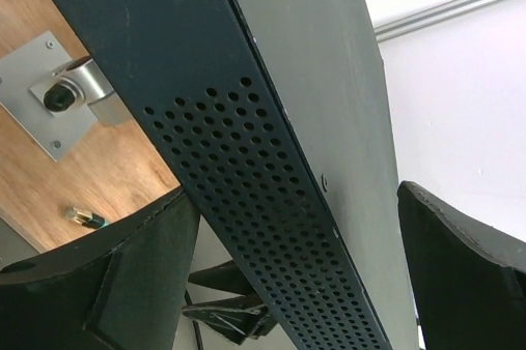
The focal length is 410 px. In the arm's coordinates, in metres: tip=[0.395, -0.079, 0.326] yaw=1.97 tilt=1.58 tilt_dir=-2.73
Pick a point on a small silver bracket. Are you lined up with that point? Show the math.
Small silver bracket: pixel (9, 79)
Spot straight below the gripper: (297, 191)
Offset right in the image ≈ -0.025 m
Offset up in the image ≈ 0.194 m
Image right, in the arm's axes = (cos(yaw), sin(yaw)) = (cos(1.97), sin(1.97)) = (-0.389, 0.921)
Image up, in the arm's axes = (-sin(yaw), cos(yaw)) = (-0.921, -0.389)
Move = offset right · image right + offset up · image up = -0.025 · (-0.389, 0.921) + 0.194 · (-0.921, -0.389) = (-0.169, -0.098) m
Goal = tip + move = (0.395, -0.079) + (-0.169, -0.098) = (0.226, -0.177) m
Distance to move = √((-0.169)² + (-0.098)²) = 0.195 m
Lined up (within 0.02 m)? 0.195 ≥ 0.02, so no
